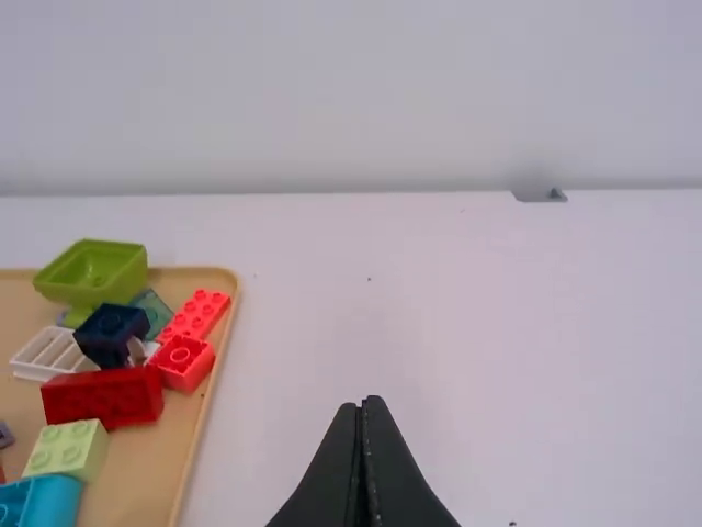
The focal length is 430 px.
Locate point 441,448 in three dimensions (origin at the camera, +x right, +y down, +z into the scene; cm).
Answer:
(5.1, 11.5, 27.1)

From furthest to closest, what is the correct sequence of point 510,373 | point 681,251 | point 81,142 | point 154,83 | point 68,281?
point 81,142
point 154,83
point 681,251
point 68,281
point 510,373

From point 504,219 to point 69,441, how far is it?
450 millimetres

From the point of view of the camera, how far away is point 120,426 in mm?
277

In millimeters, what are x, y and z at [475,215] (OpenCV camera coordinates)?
(136, -61, 506)

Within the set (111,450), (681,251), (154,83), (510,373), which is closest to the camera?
(111,450)

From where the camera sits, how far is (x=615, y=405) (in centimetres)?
29.6

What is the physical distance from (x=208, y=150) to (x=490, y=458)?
46.7cm

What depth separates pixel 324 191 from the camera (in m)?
0.575

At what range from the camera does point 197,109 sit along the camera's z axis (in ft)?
1.666

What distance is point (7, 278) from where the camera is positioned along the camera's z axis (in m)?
0.396

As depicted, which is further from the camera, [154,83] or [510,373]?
[154,83]

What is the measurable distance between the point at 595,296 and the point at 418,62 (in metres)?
0.316

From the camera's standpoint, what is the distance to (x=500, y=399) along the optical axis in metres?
0.301

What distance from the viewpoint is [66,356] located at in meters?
0.308

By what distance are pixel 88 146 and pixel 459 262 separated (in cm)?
47.1

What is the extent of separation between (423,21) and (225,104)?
245 millimetres

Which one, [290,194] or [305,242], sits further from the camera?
[290,194]

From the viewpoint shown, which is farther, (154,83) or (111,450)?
(154,83)

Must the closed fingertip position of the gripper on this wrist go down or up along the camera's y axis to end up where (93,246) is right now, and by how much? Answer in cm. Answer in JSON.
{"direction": "up", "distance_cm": 5.3}

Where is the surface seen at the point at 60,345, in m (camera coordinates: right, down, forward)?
(-0.224, 0.058, 0.318)

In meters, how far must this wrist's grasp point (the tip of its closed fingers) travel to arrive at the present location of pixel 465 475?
0.196

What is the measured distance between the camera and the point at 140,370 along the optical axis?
0.882 feet

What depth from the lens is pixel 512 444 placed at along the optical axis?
0.898 ft

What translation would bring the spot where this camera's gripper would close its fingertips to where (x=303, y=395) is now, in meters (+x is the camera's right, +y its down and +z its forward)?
(-0.041, 0.056, 0.207)

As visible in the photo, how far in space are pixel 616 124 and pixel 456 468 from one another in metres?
0.488

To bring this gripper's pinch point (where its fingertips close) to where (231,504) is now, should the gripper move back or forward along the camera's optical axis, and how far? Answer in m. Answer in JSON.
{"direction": "forward", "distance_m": 0.148}
